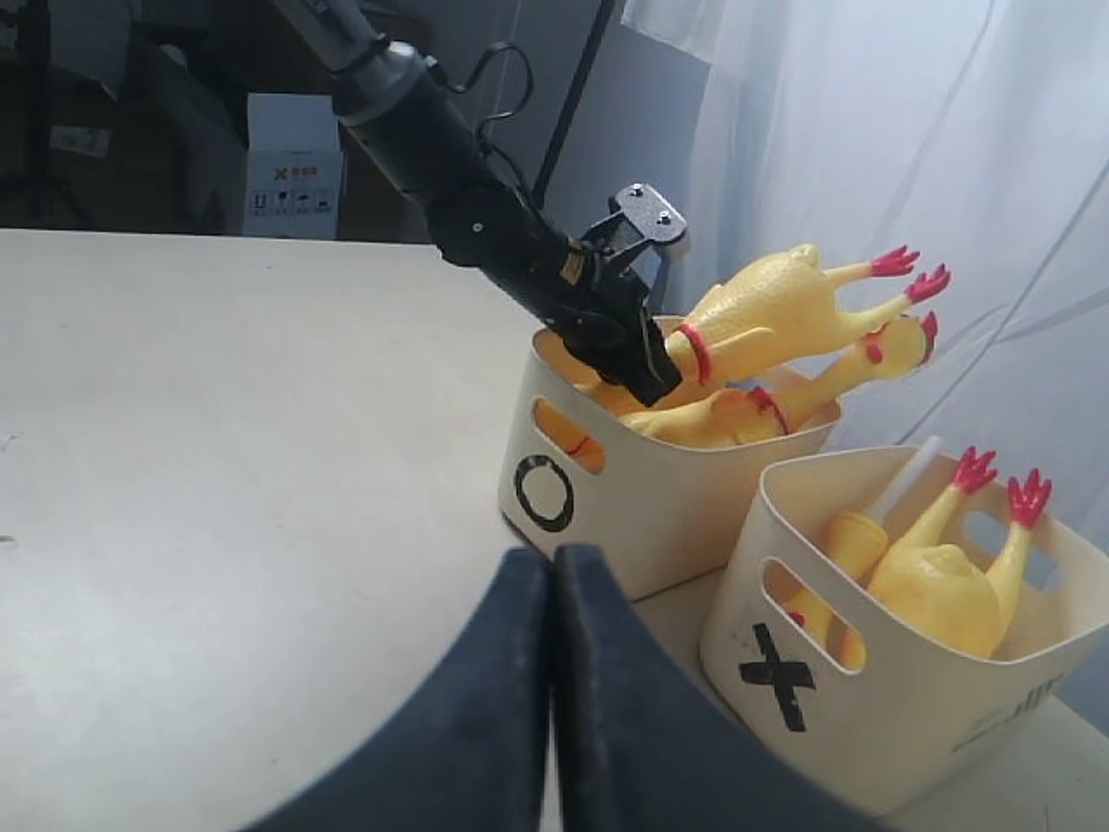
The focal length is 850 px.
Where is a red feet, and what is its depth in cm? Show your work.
Location: (1026, 501)
Endpoints: (1013, 520), (1038, 470)
Span in the image = √((1038 − 1013)² + (520 − 470)²) = 56 px
Real span ≈ 4.3 cm
Depth = focal length × real span / span in the image = 850 × 4.3 / 56 = 65.3 cm
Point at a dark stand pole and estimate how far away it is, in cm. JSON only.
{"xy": [37, 182], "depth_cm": 174.5}
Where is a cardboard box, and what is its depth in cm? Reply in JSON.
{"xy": [295, 155], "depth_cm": 172.1}
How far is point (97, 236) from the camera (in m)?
0.904
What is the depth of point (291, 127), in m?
1.696
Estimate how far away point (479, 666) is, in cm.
8.5
